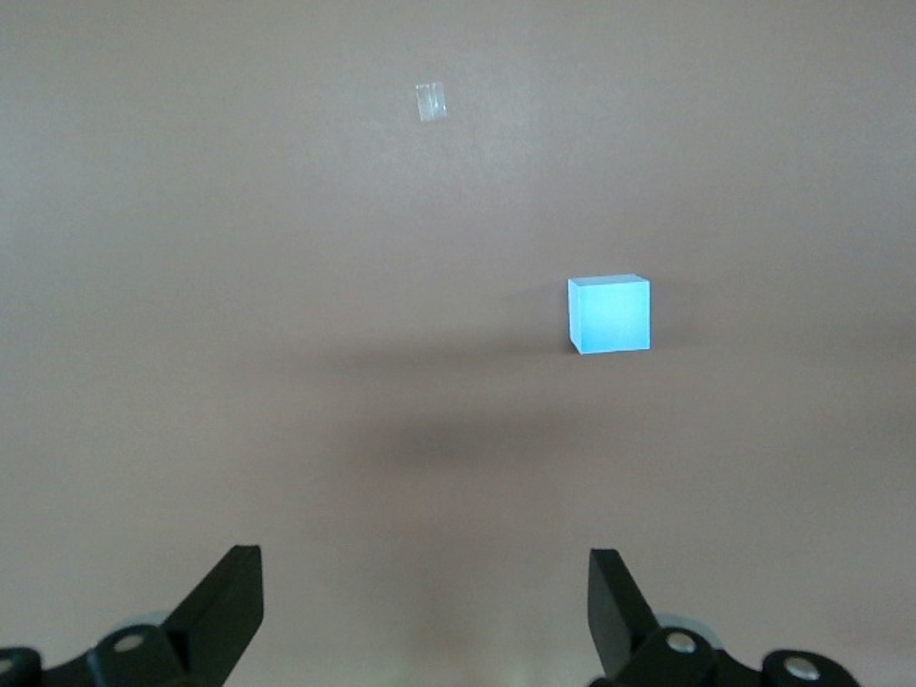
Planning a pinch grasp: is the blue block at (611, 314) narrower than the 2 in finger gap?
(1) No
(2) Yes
1
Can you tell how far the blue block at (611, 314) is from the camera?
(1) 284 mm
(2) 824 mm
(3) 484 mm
3
